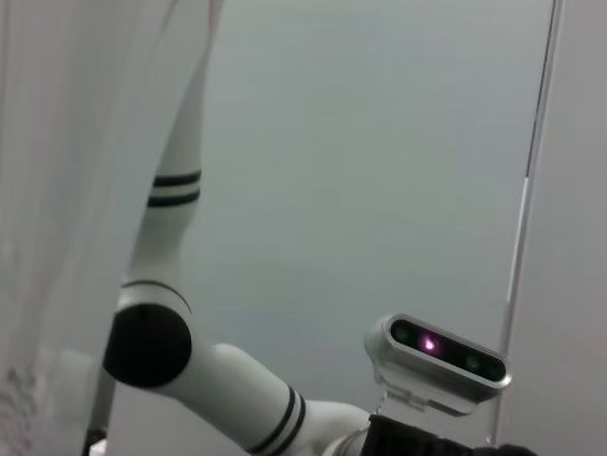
Taking 100 cm as the threshold, is the point at (556, 94) beyond it from the camera? Answer yes or no. -> No.
How far away from the viewer does the point at (535, 230) sit (cm)? -> 74.3
Work out how far the point at (369, 130) is from the camera's viewpoint. (in cm) -> 76.0
How far off is the point at (265, 98) from whoever took this picture (cm)? -> 77.3
Range to the point at (566, 171) (cm)? -> 74.2
